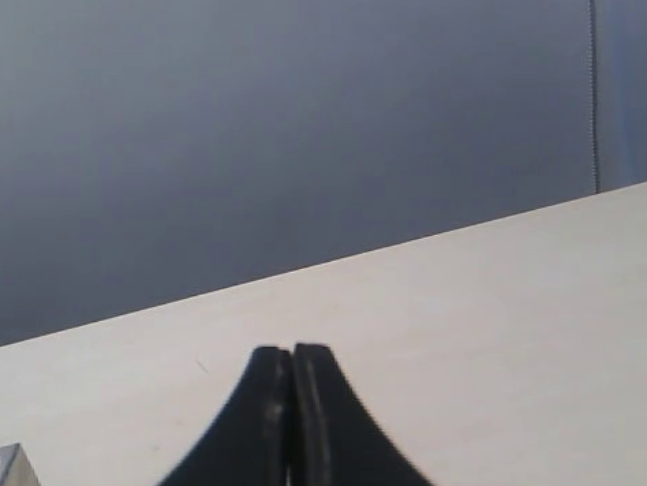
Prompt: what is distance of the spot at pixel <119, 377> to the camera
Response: 58 cm

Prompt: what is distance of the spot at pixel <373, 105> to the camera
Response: 94 cm

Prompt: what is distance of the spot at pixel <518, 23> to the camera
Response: 91 cm

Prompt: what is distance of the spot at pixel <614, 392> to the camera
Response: 44 cm

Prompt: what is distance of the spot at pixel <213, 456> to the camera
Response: 8 cm

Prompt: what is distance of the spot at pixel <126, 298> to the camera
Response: 102 cm

